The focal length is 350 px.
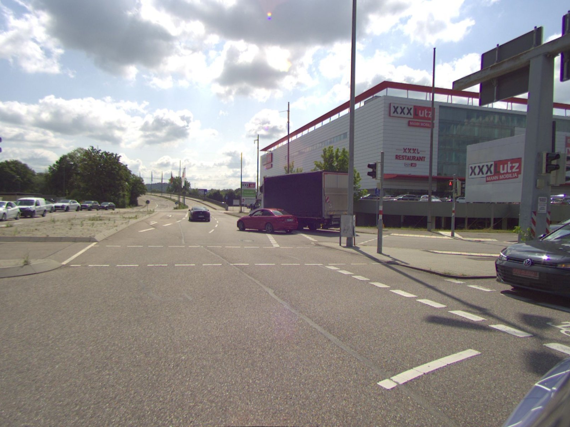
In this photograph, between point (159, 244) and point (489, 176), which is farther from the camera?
point (489, 176)

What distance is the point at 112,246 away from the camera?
1191cm

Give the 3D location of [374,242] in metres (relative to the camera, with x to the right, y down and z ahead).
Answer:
(4.01, 1.27, 16.31)

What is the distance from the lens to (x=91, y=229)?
16.8 m

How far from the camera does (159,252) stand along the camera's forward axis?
1103cm

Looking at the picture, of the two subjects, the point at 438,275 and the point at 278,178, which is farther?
the point at 278,178

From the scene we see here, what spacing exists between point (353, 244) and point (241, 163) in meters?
53.9

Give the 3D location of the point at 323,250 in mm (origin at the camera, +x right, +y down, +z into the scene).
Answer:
(1409, 1311, 13241)

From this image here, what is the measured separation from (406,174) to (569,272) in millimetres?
78086

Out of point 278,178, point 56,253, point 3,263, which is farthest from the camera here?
point 278,178

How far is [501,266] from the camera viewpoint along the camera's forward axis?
729cm

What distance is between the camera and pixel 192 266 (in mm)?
8747

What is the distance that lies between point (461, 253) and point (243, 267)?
8.03m

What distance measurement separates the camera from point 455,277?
9.56m

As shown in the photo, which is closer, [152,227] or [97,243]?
[97,243]

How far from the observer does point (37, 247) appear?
10.9 meters

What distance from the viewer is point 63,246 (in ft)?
37.4

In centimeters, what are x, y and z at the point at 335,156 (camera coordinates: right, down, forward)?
(515, -572, 3708)

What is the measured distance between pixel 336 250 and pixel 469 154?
65.1 feet

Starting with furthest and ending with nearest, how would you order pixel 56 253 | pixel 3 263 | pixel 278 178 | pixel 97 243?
1. pixel 278 178
2. pixel 97 243
3. pixel 56 253
4. pixel 3 263

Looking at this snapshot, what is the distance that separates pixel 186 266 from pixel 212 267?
68 cm

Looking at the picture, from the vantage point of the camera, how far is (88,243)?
12680 millimetres

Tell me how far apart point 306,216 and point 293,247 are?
29.4 feet
